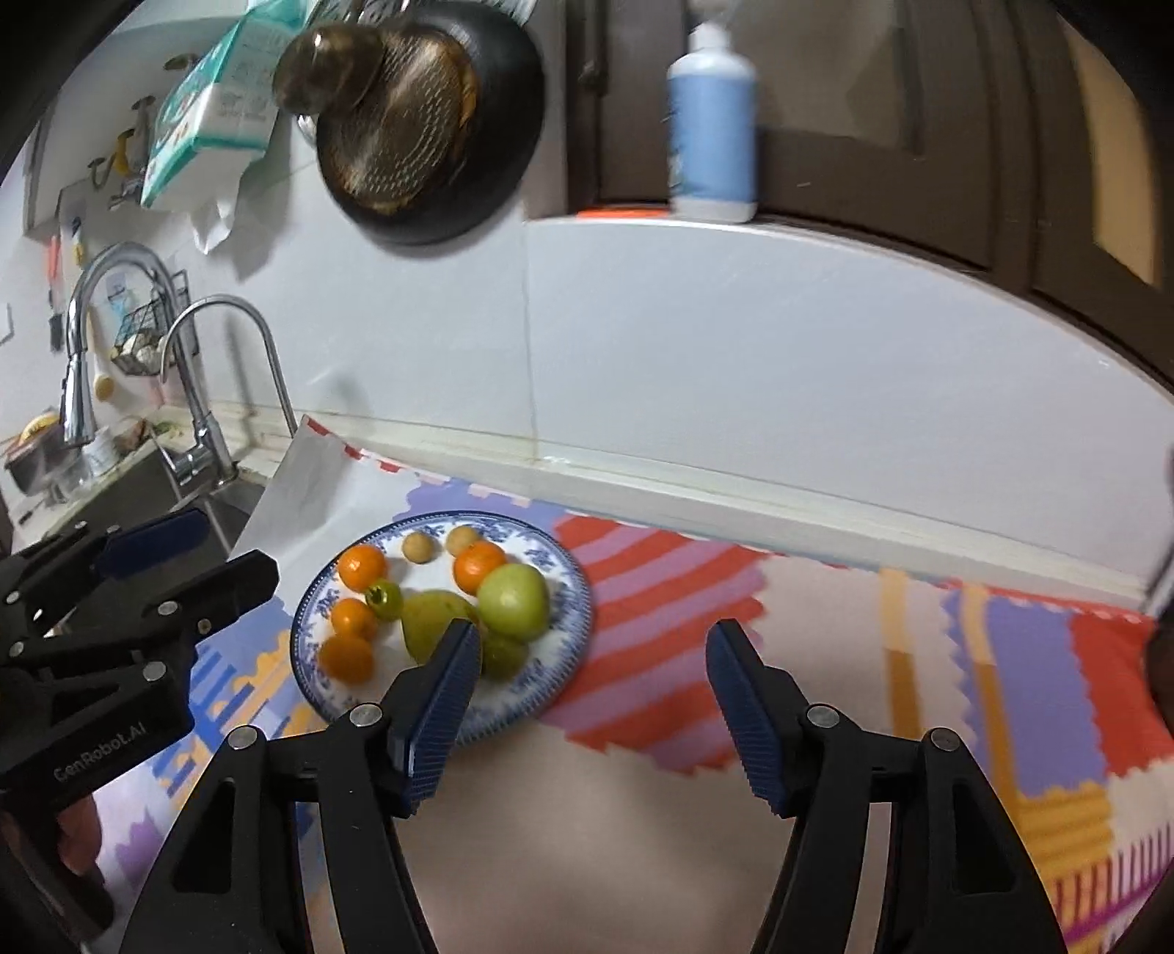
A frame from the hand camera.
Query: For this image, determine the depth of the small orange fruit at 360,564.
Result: Around 29.5 centimetres
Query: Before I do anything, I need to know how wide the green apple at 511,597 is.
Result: Around 4.4 centimetres
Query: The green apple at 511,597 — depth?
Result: Around 26.2 centimetres
